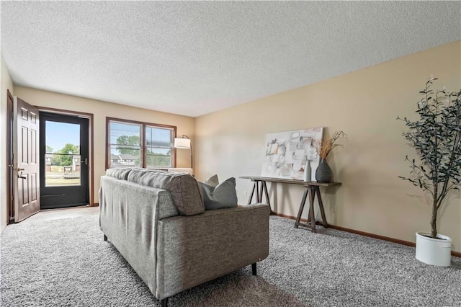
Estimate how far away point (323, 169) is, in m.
3.465
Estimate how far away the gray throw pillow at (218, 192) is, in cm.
187.5
